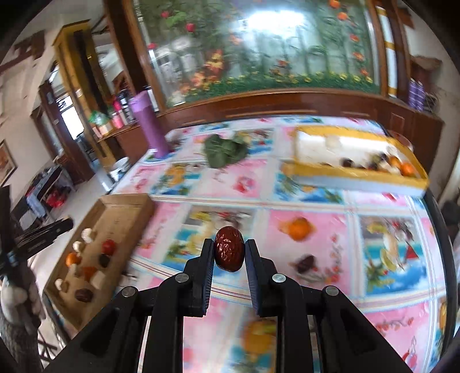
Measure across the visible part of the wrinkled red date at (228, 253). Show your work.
True span ≈ 3.4 cm
Opposite edges: (228, 225), (229, 272)
Span in pixels = sqrt((229 - 228)^2 + (272 - 225)^2) = 47 px
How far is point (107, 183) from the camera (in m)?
2.391
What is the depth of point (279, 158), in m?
0.370
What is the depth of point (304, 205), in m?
0.263
